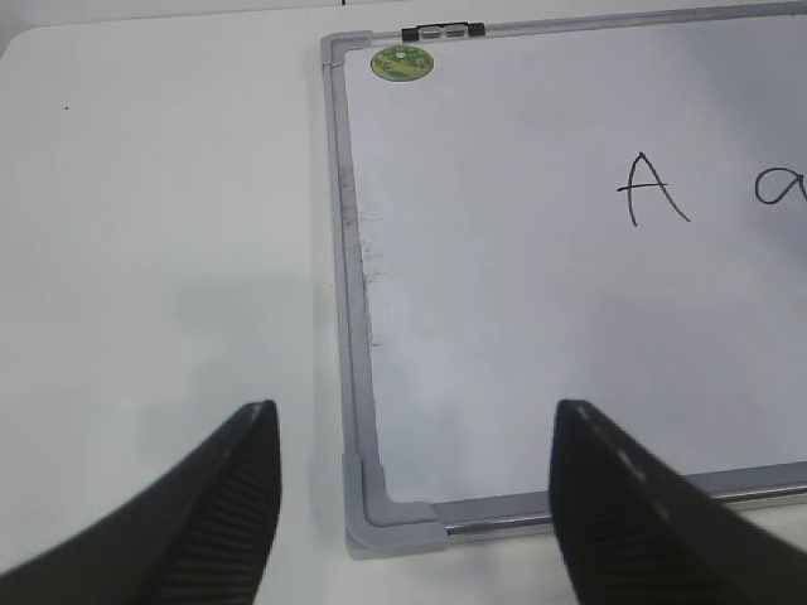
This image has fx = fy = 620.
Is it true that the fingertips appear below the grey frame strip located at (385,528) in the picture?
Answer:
No.
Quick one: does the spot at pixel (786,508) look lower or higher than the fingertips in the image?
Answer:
The spot at pixel (786,508) is lower in the image.
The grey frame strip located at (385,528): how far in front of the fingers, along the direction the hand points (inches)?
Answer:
4.9in from the fingertips.
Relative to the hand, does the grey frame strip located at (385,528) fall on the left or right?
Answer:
Should be left.
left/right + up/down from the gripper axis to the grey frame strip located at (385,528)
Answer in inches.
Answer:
Shift 0.5in left and 5.3in down.
